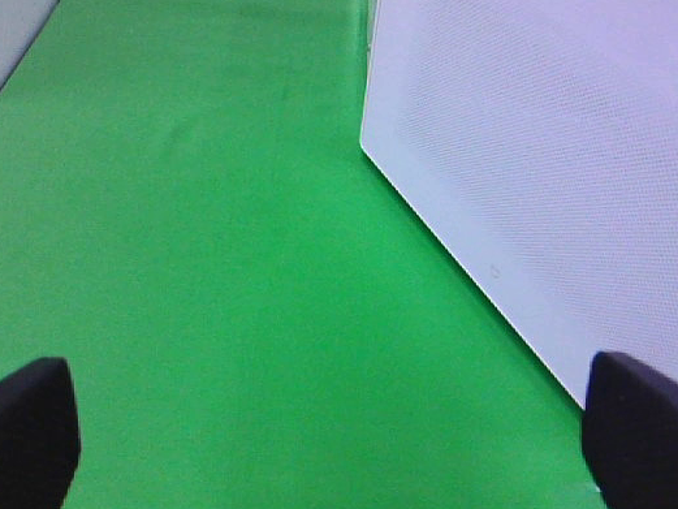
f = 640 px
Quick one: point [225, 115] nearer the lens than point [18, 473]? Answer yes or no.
No.
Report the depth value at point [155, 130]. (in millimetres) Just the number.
530
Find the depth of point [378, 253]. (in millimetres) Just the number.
454
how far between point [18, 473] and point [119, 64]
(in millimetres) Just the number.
551
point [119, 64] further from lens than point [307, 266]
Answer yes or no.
Yes.
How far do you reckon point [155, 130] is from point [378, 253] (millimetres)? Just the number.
220
